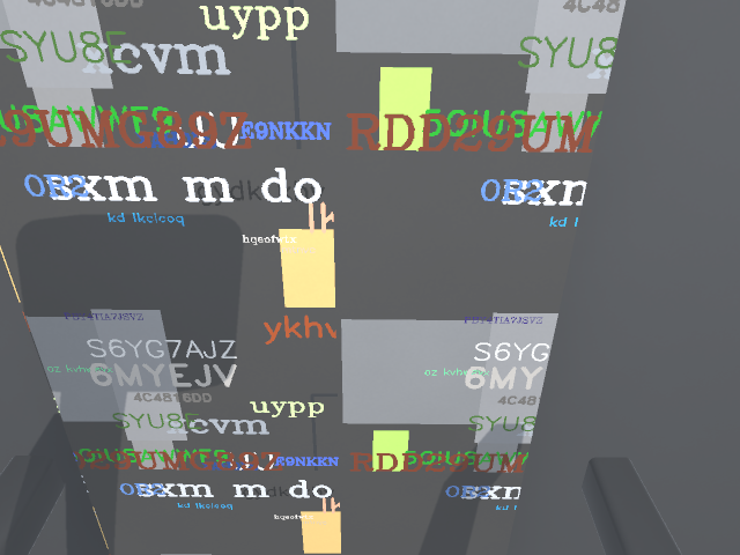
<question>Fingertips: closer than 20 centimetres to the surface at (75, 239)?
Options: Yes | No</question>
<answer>Yes</answer>
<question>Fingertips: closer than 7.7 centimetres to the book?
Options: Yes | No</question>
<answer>Yes</answer>
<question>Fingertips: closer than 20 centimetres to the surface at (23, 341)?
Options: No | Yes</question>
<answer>Yes</answer>
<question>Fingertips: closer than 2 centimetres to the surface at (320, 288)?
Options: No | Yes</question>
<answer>No</answer>
